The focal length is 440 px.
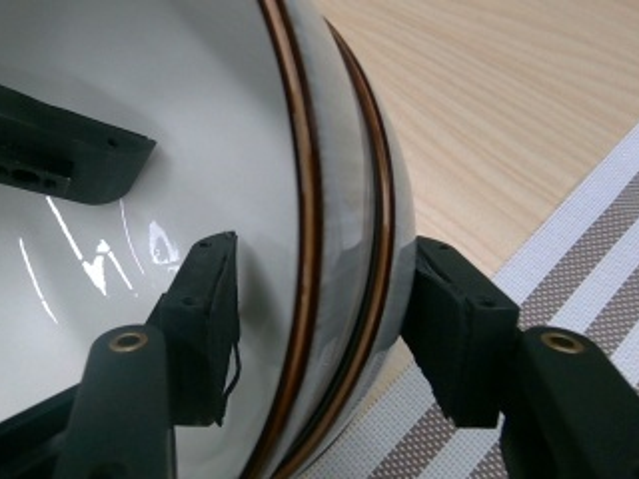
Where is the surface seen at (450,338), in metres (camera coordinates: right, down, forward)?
(0.022, 0.017, 0.075)

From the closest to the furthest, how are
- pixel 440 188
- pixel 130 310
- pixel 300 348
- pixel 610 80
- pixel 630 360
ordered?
pixel 300 348, pixel 130 310, pixel 630 360, pixel 440 188, pixel 610 80

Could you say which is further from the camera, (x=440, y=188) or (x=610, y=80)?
(x=610, y=80)

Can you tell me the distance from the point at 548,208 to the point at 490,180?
27 mm

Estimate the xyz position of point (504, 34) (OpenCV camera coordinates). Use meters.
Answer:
(0.104, -0.116, 0.253)

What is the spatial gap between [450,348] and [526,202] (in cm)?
15.0

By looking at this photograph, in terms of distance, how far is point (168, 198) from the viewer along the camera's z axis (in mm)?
133

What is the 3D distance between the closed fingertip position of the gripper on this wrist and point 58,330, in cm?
9.2

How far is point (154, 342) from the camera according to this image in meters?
0.064

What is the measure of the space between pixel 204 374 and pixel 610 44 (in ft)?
0.928

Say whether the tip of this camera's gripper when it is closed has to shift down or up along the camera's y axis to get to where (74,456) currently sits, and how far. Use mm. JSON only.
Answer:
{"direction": "down", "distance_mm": 17}

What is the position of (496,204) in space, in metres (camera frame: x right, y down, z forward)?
(0.079, -0.016, 0.202)

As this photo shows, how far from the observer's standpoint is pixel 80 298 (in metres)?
0.140

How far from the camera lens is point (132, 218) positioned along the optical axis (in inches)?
5.42

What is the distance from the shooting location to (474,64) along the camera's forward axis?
242 millimetres

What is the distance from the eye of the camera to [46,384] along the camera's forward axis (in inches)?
5.02

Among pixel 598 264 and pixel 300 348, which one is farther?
pixel 598 264

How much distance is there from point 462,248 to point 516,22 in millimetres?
153

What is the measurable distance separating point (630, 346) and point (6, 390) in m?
0.218

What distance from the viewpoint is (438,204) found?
201mm

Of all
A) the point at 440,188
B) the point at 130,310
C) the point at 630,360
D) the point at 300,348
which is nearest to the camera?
the point at 300,348

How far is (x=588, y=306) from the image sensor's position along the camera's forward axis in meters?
0.181

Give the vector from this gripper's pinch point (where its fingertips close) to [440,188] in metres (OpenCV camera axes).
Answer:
(0.056, -0.030, 0.093)

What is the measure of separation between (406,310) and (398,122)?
6.14 inches

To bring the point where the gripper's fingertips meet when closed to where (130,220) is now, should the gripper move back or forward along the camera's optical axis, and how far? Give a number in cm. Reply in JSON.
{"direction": "forward", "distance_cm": 2.5}

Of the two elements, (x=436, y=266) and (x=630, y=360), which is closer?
(x=436, y=266)

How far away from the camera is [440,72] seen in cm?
23.9
